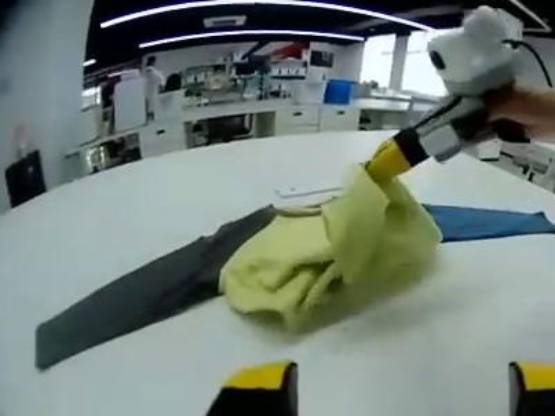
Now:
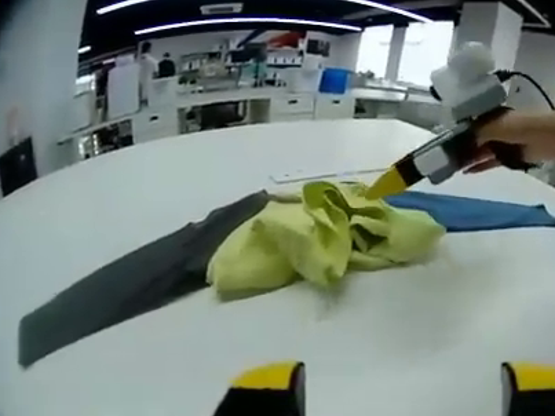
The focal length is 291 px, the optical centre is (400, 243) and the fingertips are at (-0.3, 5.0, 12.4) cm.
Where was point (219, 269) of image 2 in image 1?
[230, 280]
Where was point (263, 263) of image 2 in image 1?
[272, 274]
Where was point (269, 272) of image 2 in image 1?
[278, 282]
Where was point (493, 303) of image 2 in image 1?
[490, 310]
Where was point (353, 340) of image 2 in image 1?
[355, 347]
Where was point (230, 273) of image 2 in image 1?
[241, 283]
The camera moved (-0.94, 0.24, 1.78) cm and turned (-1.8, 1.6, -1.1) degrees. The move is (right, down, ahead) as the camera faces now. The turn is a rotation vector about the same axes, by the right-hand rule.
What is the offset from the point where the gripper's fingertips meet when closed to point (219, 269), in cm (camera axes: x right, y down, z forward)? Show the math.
Same point in image 1: (230, 280)
Lens distortion: too large to triangulate
Estimated depth: about 26.7 cm
Right of the camera: about -19.3 cm
Down from the camera: about 2.8 cm
From the fingertips = (right, down, depth) - fingertips = (-19.3, 2.8, 26.7) - (-0.3, 5.0, 12.4) = (-19.0, -2.2, 14.3) cm
Between the fingers? no
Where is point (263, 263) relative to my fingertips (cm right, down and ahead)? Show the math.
Same point in image 1: (272, 274)
Lens distortion: too large to triangulate
Estimated depth: about 27.7 cm
Right of the camera: about -14.1 cm
Down from the camera: about 2.1 cm
From the fingertips = (right, down, depth) - fingertips = (-14.1, 2.1, 27.7) - (-0.3, 5.0, 12.4) = (-13.8, -2.9, 15.3) cm
Between the fingers? no
